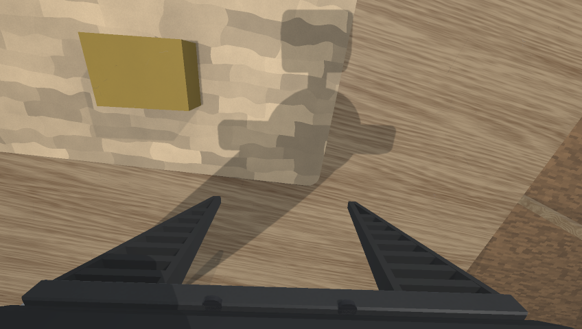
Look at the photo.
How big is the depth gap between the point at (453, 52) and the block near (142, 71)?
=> about 3.0 centimeters
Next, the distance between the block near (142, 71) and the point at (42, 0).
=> about 9.6 centimeters
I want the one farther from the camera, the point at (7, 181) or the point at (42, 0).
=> the point at (7, 181)
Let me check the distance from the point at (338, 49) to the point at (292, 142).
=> about 8.9 centimeters
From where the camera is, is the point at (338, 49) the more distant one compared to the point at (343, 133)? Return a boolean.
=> false
